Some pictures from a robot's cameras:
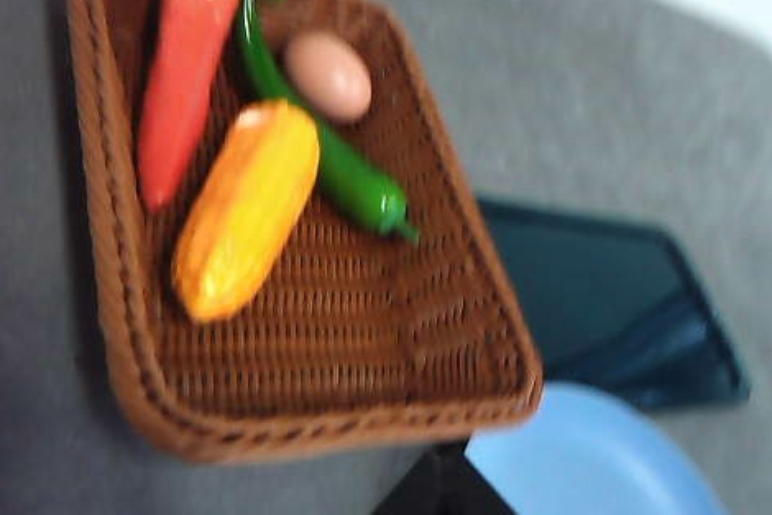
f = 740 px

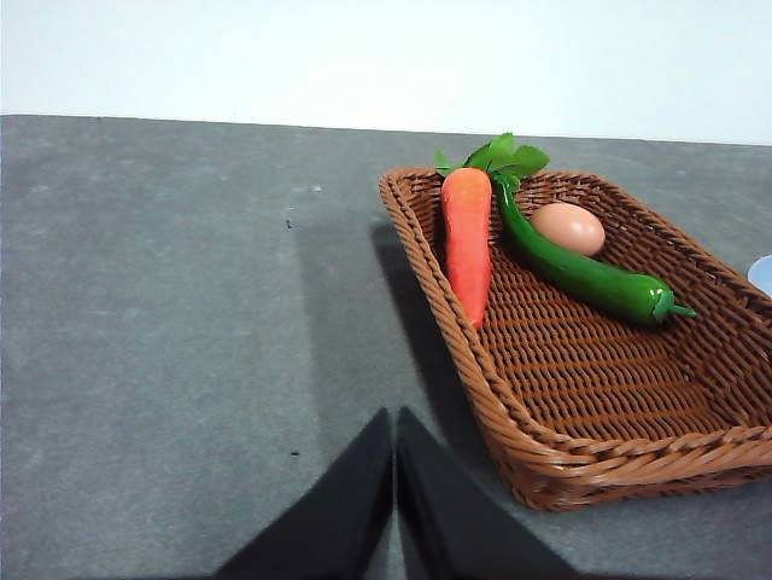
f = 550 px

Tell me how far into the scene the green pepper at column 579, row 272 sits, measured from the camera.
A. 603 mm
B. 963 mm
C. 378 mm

C. 378 mm

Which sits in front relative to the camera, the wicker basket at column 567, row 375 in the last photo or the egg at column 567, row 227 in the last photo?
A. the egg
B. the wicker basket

B. the wicker basket

